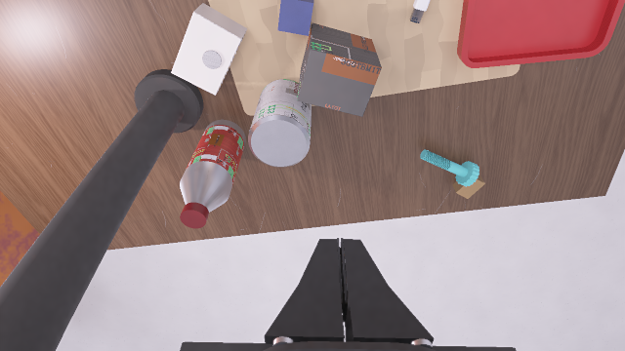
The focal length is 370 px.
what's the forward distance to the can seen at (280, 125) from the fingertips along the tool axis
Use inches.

I'd say 10.7 inches.

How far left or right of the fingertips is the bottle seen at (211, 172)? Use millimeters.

Just about 136 millimeters left.

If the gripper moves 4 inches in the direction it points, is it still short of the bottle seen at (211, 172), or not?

Yes

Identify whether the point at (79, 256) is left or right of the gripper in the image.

Left for the point at (79, 256).

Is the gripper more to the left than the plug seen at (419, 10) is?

Yes

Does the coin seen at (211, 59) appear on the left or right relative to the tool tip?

Left, I think.

